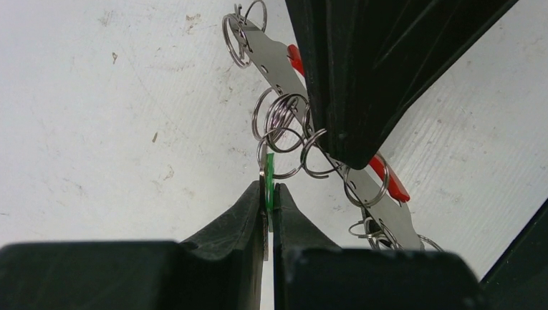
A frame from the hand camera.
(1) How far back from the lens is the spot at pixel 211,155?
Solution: 32 centimetres.
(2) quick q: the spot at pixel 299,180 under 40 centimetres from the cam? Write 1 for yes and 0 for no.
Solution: 1
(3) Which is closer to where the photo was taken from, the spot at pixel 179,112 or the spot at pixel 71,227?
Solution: The spot at pixel 179,112, by the look of it.
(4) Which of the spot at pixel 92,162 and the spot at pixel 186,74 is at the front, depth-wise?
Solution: The spot at pixel 186,74 is closer.
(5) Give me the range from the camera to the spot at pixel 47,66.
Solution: Roughly 35 centimetres from the viewpoint.
